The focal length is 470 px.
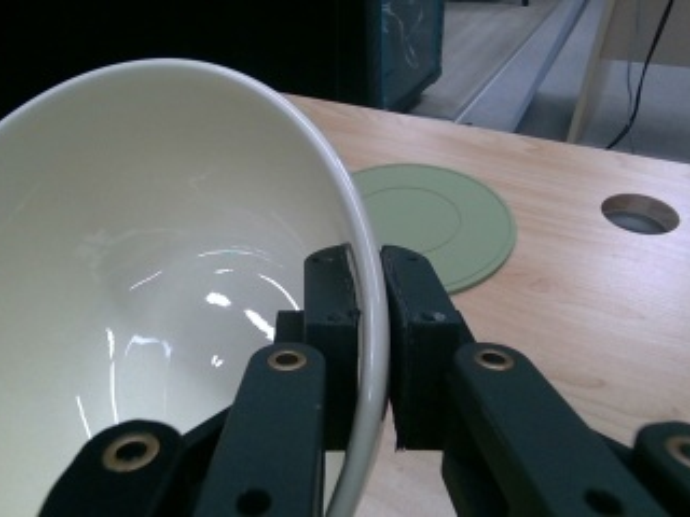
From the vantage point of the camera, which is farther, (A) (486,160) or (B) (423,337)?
(A) (486,160)

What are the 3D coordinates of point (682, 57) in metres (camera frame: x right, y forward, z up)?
(0.845, 1.203, 0.506)

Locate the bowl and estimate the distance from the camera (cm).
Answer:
(117,291), 17.8 cm

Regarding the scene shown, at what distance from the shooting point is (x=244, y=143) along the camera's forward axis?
14.8 centimetres

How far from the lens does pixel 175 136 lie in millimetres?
159

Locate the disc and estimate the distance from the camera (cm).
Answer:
(440, 220), 35.3 cm

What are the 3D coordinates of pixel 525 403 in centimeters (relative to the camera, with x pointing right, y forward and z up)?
(2.3, 6.1, -1.9)

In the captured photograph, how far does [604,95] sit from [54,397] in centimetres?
183.9

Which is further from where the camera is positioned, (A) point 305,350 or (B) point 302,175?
(B) point 302,175

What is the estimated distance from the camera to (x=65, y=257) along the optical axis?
0.564 feet

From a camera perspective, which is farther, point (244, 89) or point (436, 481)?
point (436, 481)

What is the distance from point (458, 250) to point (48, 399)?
0.253m

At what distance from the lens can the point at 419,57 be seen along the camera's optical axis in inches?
71.34

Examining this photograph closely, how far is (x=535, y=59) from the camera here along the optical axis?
2.139m

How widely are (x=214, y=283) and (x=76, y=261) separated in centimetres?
5.3

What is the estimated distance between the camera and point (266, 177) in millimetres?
155

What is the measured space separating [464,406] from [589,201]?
34.7 centimetres

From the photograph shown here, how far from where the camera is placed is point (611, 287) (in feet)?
0.976

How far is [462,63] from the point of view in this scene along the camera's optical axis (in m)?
2.186
